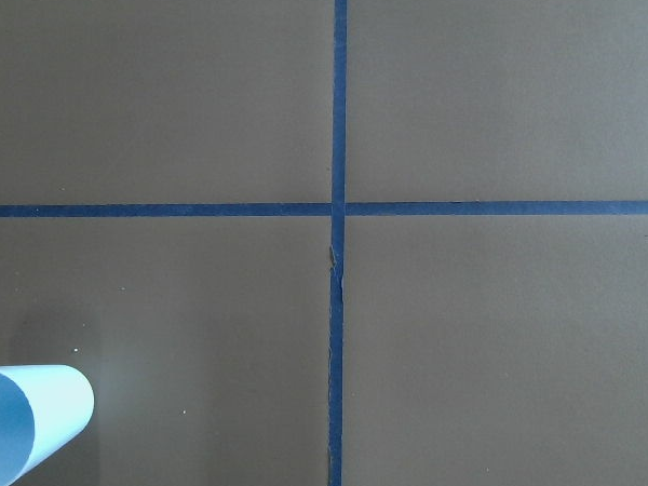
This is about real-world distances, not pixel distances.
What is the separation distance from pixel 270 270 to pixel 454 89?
199 millimetres

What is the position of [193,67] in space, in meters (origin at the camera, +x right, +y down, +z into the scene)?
(-0.106, -0.143, 0.406)

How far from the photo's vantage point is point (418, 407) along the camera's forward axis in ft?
1.21

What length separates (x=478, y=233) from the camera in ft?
1.23

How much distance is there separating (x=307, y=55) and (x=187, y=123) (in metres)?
0.11

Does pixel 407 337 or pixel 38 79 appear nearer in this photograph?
pixel 407 337

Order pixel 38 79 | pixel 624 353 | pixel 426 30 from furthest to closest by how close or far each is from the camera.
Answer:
1. pixel 38 79
2. pixel 426 30
3. pixel 624 353

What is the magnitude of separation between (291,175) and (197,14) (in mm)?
157

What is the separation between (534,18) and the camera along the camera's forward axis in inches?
15.06

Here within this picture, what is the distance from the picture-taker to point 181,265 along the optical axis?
39.5 centimetres

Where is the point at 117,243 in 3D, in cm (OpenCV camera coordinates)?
(-16.6, 0.0, 40.1)

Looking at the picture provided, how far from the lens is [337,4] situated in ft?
1.31

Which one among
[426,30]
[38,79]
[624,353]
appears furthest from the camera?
[38,79]

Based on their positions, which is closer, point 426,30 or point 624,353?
point 624,353

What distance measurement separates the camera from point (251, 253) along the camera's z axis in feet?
1.28

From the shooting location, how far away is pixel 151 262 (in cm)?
39.7

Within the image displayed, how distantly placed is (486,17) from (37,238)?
0.40 m

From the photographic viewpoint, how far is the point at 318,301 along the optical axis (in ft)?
1.25

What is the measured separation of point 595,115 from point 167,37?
34.2 cm

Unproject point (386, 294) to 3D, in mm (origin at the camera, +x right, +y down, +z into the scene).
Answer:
(47, 39, 377)

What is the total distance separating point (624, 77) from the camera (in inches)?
14.67

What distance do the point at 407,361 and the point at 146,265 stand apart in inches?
8.54

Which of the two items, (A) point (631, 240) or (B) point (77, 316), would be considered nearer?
(A) point (631, 240)
